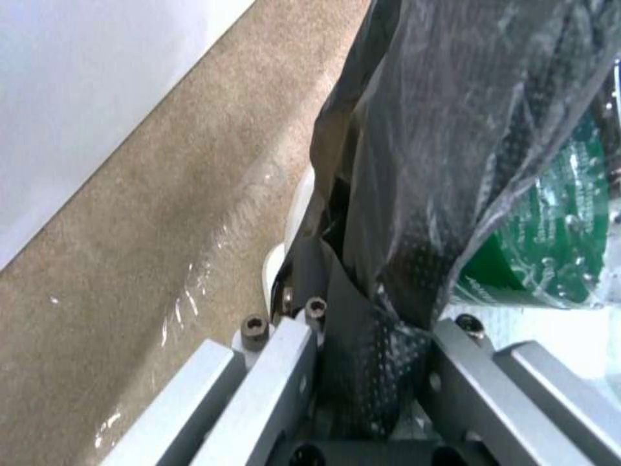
Q: Tell me if the spot at pixel x=21, y=125 is farther away than the spot at pixel x=462, y=429. True or false?
A: true
Q: I'm wondering how far the spot at pixel x=21, y=125 is from the spot at pixel x=79, y=369. I need it in centimeters. Just the number.
A: 18.9
Q: At what distance from the camera does the spot at pixel x=221, y=22 appear? I need it in centimeters. Just the number.
A: 45.0
Q: How far is the spot at pixel x=72, y=70 from where the picture was taken? I need it in centimeters. Just the number.
A: 25.0
Q: Report the point-to-point distance between the spot at pixel x=116, y=78 and the spot at pixel x=462, y=429. I need it in centimeters. Just the number.
A: 35.1
